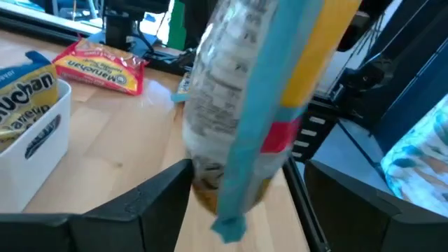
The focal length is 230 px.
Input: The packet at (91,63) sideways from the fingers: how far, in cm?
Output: Left by 25.5 centimeters
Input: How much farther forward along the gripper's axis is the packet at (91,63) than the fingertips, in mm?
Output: 325 millimeters
